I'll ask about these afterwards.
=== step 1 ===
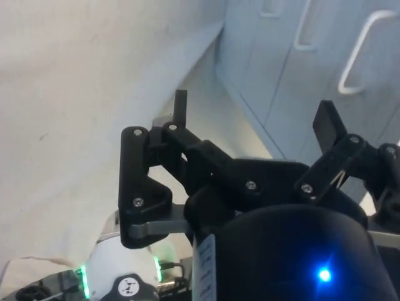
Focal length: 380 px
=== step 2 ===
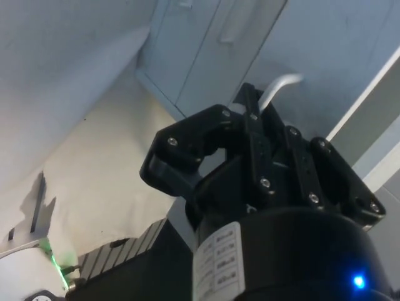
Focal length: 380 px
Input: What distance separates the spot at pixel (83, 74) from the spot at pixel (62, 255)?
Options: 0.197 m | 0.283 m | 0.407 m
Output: 0.407 m
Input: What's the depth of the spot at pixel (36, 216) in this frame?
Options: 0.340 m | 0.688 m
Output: 0.688 m
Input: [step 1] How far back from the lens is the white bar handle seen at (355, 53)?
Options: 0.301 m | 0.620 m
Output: 0.301 m
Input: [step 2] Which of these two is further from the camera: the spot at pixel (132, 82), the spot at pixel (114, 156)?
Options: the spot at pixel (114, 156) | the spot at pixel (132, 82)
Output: the spot at pixel (114, 156)
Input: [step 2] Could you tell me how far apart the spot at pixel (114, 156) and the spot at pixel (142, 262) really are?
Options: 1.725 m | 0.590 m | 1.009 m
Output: 0.590 m
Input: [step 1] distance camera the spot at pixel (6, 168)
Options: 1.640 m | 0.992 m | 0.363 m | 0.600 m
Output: 0.600 m
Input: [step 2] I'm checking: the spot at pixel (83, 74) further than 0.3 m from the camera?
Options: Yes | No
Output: Yes
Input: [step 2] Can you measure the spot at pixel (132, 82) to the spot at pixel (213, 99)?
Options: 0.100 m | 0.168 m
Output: 0.168 m
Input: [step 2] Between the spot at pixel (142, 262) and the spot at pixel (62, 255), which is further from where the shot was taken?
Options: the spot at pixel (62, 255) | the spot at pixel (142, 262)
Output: the spot at pixel (142, 262)
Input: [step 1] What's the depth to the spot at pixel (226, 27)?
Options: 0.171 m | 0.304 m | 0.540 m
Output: 0.540 m
